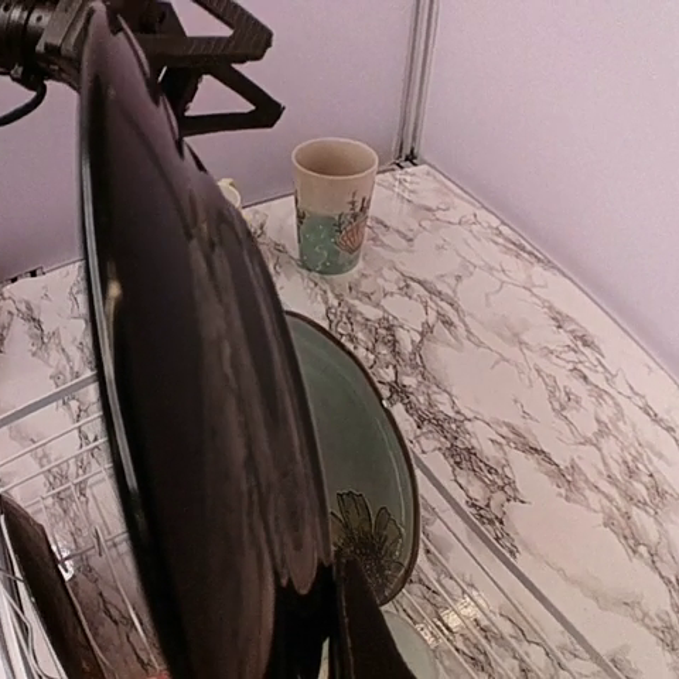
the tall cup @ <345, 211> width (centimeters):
7.7
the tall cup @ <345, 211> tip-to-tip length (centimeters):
15.5
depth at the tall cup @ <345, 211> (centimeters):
49.8
